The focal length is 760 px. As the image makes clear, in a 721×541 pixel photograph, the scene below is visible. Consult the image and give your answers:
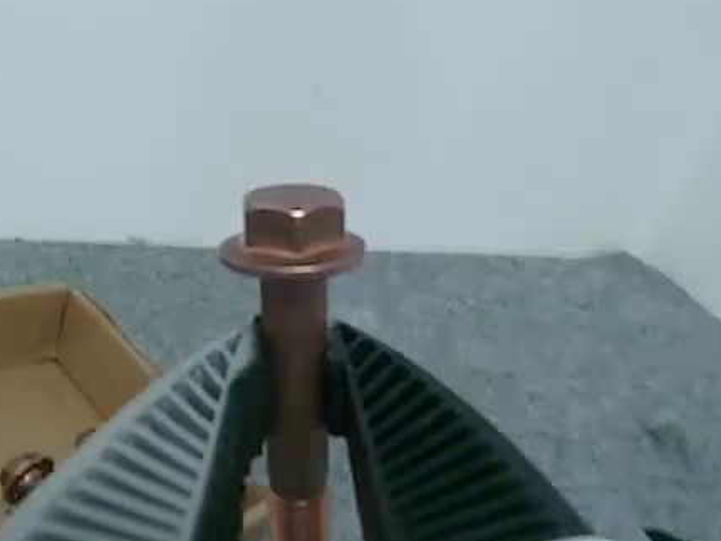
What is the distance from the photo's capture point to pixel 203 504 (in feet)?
0.284

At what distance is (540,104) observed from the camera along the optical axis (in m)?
0.575

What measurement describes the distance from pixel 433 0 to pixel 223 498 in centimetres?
44.4

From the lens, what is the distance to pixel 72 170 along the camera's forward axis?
18.03 inches

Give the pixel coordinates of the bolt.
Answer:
[295, 233]

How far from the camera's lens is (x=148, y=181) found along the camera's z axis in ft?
1.586

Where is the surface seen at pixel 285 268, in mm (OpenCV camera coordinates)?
(-10, 0, 104)

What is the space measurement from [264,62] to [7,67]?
0.473ft

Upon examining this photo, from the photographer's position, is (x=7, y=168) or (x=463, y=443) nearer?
(x=463, y=443)

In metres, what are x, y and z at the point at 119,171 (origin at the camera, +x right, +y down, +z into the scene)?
(-0.150, -0.062, 0.471)

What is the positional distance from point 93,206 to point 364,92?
0.626 feet

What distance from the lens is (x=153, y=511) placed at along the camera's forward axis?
85 mm

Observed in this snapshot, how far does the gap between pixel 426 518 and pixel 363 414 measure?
0.062 feet

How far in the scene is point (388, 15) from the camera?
1.564 ft

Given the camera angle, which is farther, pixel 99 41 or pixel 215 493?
pixel 99 41

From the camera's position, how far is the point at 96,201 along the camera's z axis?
0.477 m

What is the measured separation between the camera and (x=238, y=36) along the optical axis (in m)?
0.448
